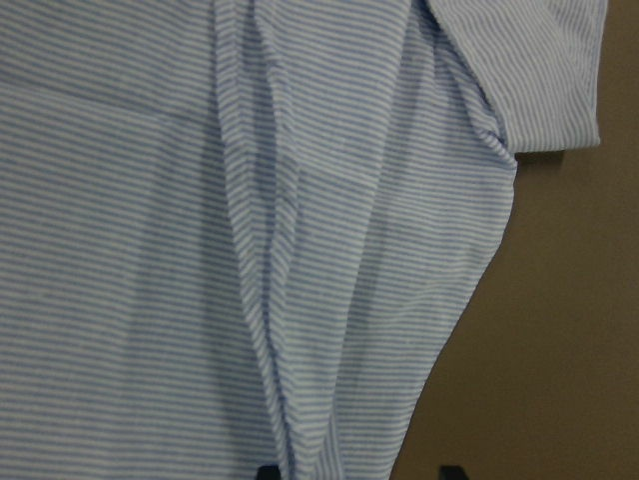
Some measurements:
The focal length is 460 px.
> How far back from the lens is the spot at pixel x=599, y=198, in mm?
215 mm or so.
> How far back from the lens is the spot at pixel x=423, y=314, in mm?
182 mm or so.
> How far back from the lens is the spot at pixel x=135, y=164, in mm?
147 mm or so.
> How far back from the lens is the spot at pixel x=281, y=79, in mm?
159 mm or so.
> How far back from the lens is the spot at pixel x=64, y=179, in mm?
140 mm or so.
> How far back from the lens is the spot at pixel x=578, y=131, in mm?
193 mm or so.
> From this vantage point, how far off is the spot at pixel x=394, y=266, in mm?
Its depth is about 173 mm.
